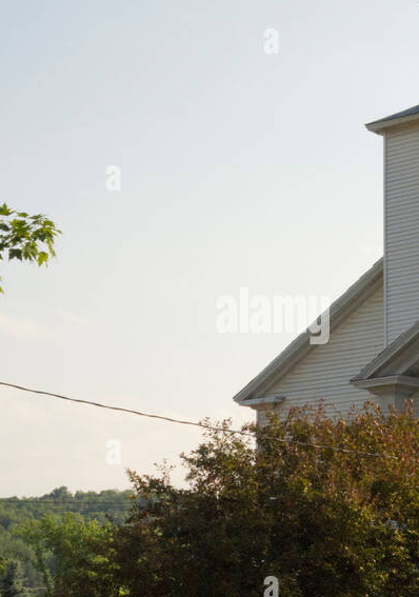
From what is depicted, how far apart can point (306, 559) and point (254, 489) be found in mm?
1331

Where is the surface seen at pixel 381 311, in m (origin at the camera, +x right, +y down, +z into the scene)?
(4.38, 0.32, 30.73)

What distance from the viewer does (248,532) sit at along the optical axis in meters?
17.7

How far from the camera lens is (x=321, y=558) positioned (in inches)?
684

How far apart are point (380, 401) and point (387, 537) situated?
11.3m

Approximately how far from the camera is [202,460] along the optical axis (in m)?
19.1

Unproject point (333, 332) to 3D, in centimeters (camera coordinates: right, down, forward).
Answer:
(324, 88, 3172)

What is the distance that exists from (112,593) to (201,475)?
7.96 ft

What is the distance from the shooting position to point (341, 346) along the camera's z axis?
31.5 m

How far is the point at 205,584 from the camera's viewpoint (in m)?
18.1

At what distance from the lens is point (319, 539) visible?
1754cm

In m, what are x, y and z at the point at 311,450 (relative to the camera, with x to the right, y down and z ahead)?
(1.60, 2.39, 19.04)

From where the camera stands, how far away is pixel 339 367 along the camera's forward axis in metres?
31.2

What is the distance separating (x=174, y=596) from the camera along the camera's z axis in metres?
18.6

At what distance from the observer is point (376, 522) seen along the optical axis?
684 inches
